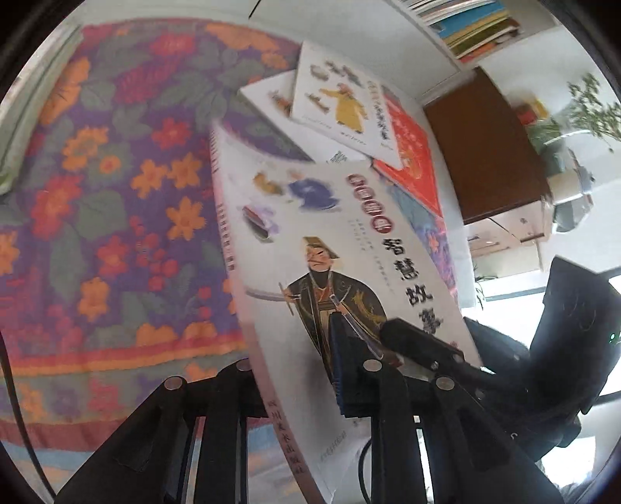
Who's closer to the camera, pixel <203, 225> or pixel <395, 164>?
pixel <203, 225>
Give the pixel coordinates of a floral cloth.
<108, 202>
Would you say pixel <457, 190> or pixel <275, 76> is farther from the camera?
Pixel <457, 190>, I'd say.
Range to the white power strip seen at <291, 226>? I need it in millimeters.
I can't see the white power strip here.
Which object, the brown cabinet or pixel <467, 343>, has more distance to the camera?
That would be the brown cabinet.
